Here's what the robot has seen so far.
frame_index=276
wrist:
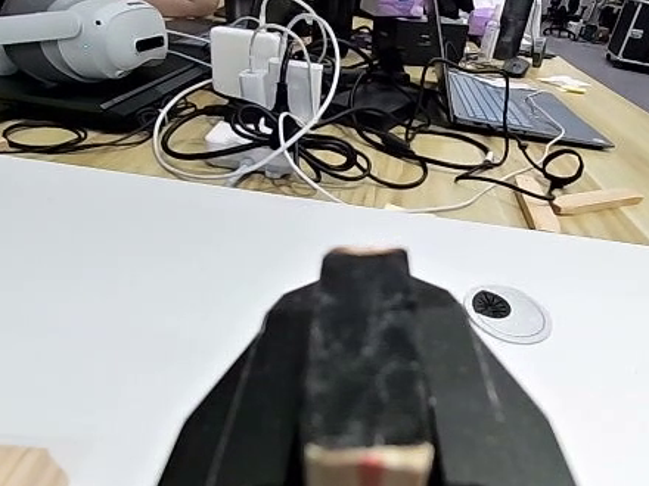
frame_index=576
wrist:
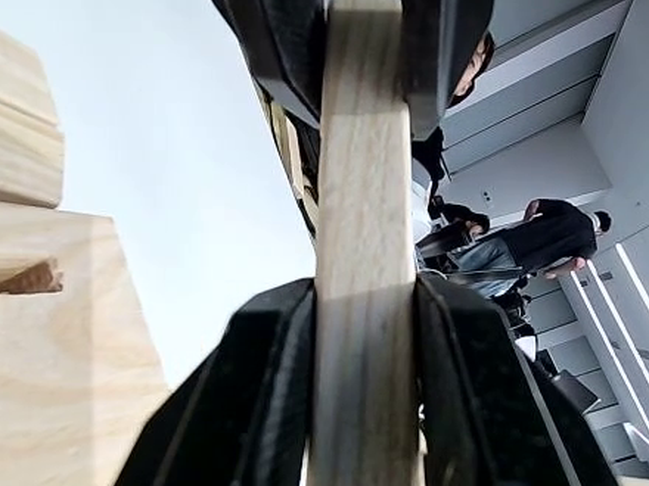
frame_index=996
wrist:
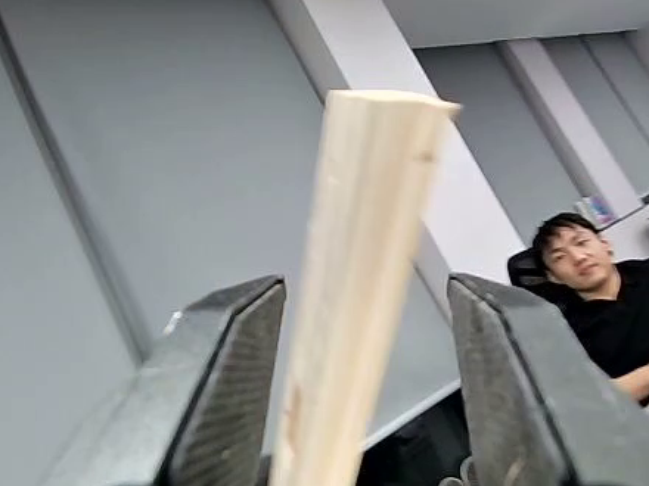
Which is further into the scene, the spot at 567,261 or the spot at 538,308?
The spot at 567,261
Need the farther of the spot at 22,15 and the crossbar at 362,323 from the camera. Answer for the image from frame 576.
The spot at 22,15
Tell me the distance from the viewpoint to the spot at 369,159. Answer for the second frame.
0.100 m
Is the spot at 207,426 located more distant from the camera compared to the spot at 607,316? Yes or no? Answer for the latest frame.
No
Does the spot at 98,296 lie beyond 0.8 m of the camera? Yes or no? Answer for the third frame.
Yes
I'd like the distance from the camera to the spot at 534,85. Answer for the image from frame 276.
1.011 m
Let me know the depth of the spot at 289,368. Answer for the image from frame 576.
0.073 m
